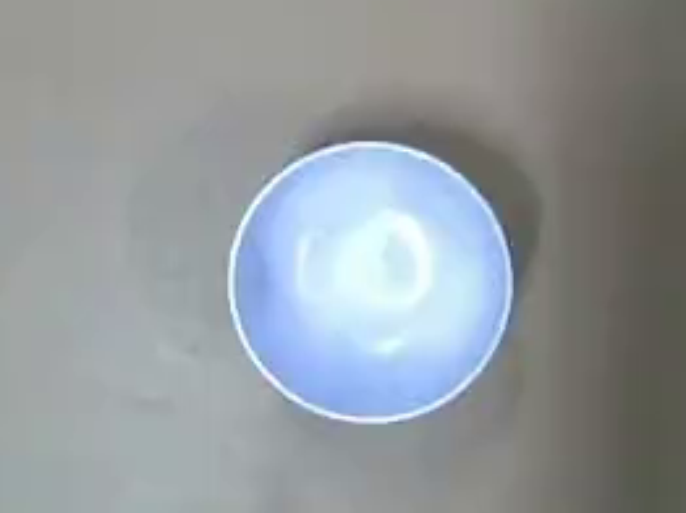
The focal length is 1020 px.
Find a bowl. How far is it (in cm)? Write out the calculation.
Position in the image: (373, 270)
Edges: (229, 282), (511, 282)
Size in pixels = 511 - 229 = 282 px
True size ≈ 14.0 cm
Depth = focal length · true size / size in pixels = 1020 · 14.0 / 282 = 50.6 cm
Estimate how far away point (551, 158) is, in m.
0.541
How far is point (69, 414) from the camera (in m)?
0.548
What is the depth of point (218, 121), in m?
0.535
